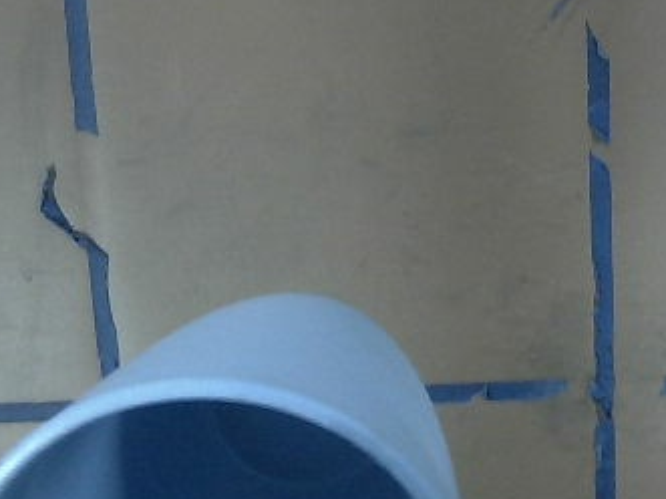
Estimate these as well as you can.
Seen from the camera, the surface at (379,153) lies at a depth of 0.429 m.
When the surface at (186,479) and the surface at (596,286) are compared by distance to the camera, the closer is the surface at (186,479).
Going straight from the surface at (159,252) to the surface at (379,153) covers 0.114 m.
As far as I can tell, the surface at (73,49) is 0.432 m from the camera.
